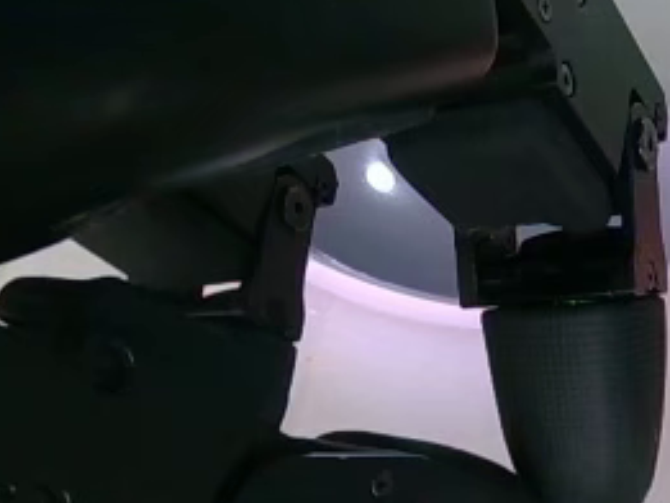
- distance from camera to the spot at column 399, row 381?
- About 29.2 cm.
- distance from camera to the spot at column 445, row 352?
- About 30.3 cm.
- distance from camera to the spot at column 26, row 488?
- About 8.9 cm.
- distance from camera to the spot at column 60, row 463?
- About 9.1 cm.
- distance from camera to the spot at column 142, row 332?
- About 9.9 cm.
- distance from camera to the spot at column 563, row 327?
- About 12.6 cm.
